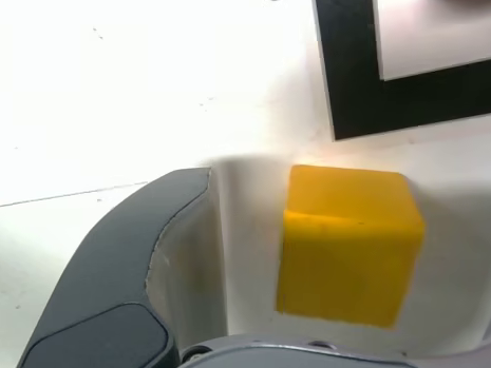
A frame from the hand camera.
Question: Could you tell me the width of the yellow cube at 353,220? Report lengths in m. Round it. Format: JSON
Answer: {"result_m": 0.04}

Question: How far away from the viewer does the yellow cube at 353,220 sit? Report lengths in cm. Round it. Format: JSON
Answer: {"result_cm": 12}

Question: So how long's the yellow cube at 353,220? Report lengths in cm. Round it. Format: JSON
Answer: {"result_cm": 5}

